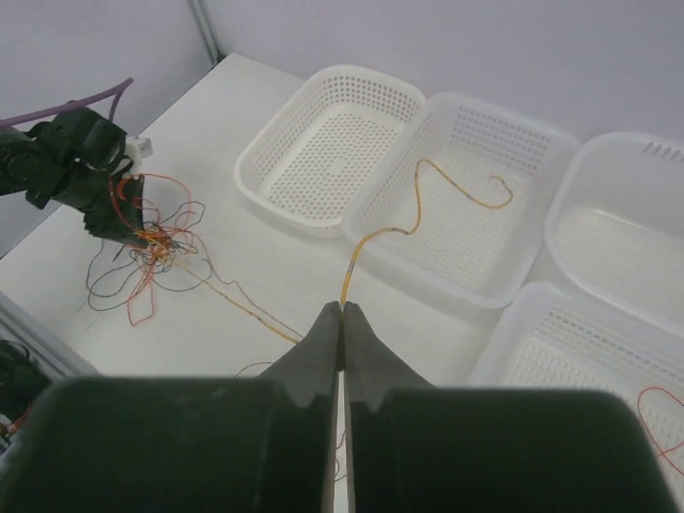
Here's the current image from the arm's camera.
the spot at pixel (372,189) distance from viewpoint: 0.649 m
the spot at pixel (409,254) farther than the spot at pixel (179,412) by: 0.662 m
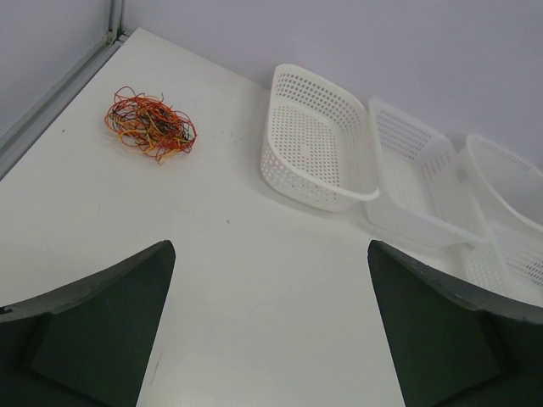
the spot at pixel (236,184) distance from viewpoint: 0.580 m
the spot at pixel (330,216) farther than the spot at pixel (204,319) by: 0.216 m
